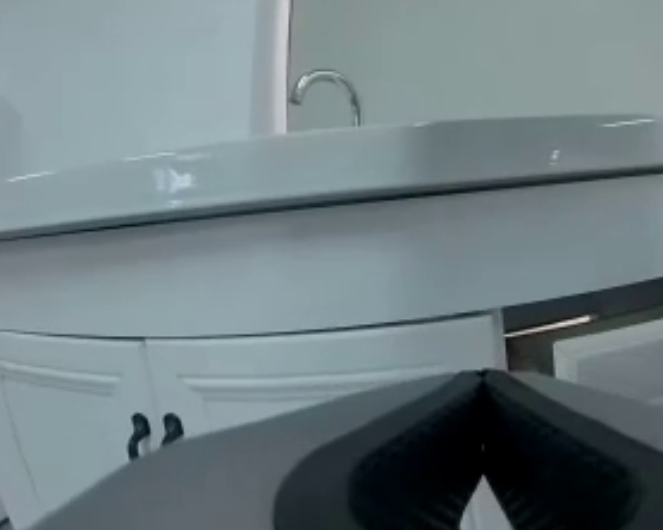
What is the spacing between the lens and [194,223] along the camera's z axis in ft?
0.979

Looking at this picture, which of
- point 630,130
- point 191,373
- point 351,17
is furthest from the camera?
point 351,17

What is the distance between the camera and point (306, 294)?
0.282 metres

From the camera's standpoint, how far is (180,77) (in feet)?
2.801

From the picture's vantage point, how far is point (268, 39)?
2.815ft

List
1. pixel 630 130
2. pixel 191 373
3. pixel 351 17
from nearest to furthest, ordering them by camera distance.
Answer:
pixel 630 130, pixel 191 373, pixel 351 17

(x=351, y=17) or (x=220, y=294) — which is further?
(x=351, y=17)

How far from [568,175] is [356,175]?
0.158m

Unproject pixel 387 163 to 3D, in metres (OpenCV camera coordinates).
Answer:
(0.036, -0.069, 0.241)

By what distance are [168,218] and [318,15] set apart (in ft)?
3.055

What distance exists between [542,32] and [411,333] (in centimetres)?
100.7

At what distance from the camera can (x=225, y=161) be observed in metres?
0.264

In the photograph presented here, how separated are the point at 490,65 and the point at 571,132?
788 mm

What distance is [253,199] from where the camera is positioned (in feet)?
0.862

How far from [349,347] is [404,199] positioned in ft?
0.383

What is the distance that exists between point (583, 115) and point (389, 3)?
924 mm

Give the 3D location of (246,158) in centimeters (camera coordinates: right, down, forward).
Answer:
(-6.2, -7.2, 26.1)

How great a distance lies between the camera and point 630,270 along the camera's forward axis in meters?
0.220

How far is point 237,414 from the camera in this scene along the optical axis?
0.303m

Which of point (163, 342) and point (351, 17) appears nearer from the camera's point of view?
point (163, 342)

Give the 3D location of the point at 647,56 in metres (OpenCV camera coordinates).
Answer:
(0.902, -0.630, 0.672)

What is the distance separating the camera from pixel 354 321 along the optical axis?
275mm

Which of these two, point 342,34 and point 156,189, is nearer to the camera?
point 156,189
